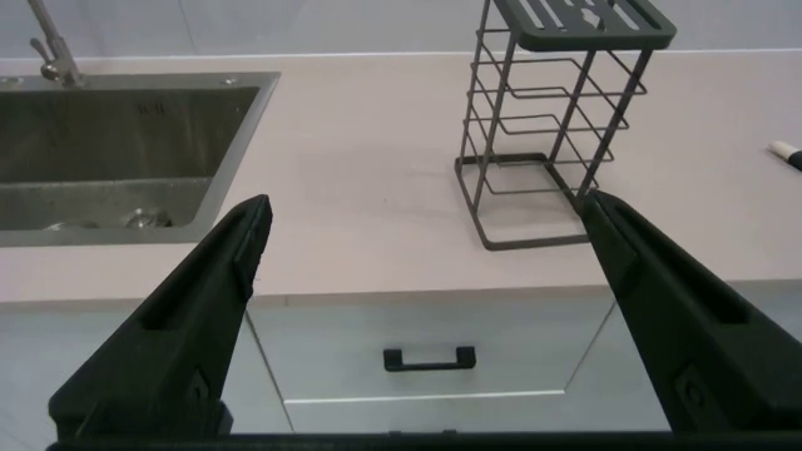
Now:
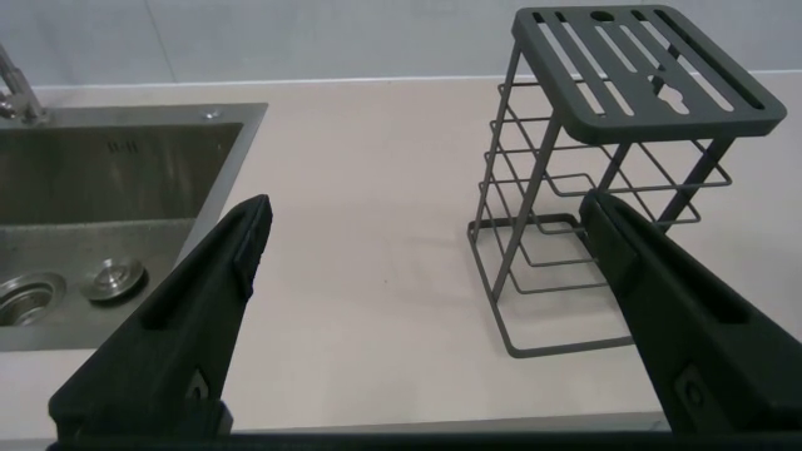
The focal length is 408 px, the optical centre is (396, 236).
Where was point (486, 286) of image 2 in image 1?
[468, 201]
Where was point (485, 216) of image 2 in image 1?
[469, 151]
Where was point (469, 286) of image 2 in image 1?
[454, 204]
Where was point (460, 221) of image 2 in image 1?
[447, 157]
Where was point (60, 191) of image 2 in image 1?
[93, 149]
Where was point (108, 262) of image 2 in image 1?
[138, 210]
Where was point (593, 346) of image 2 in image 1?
[554, 244]
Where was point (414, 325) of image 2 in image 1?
[409, 229]
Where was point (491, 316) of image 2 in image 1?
[471, 222]
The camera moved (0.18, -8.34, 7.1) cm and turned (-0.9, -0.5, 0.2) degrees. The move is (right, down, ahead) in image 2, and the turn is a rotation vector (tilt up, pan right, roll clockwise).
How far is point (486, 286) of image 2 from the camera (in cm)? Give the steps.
Match in image 1: (468, 201)
Lens distortion: small
Without the rotation = (468, 201) rotated by (0.9, 0.5, -0.2) degrees = (472, 194)
Shift in y = 194 − 286 = -92 px
Pixels from centre = 194 − 236 = -42 px
Depth = (focal length × move down − pixels from centre × move ahead) ÷ shift = (408 × (-8.34) − (-42) × 7.1) ÷ (-92) = (-3402.72 − (-298.2)) ÷ (-92) = -3104.52 ÷ (-92) = 33.7 cm
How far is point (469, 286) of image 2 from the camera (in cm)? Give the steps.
Match in image 1: (454, 204)
Lens distortion: small
Without the rotation = (454, 204) rotated by (0.9, 0.5, -0.2) degrees = (458, 197)
Shift in y = 197 − 286 = -89 px
Pixels from centre = 197 − 236 = -39 px
Depth = (focal length × move down − pixels from centre × move ahead) ÷ shift = (408 × (-8.34) − (-39) × 7.1) ÷ (-89) = (-3402.72 − (-276.9)) ÷ (-89) = -3125.82 ÷ (-89) = 35.1 cm
